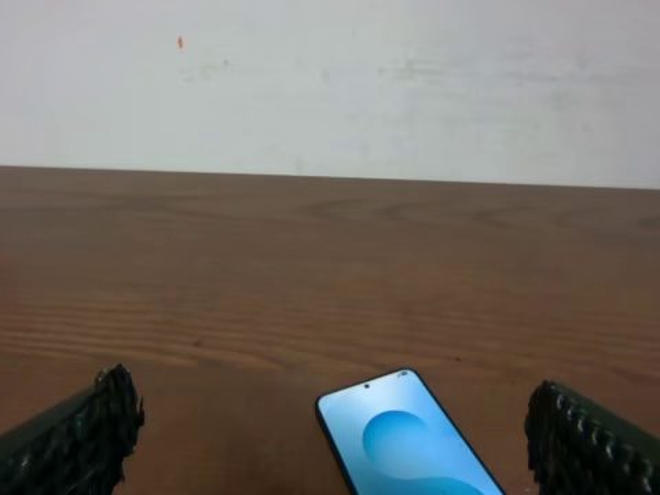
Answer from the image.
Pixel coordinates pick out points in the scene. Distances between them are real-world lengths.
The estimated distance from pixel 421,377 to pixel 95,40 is 54.2 cm.
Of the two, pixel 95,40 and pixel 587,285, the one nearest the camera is pixel 587,285.
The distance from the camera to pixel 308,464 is 25.8 cm.
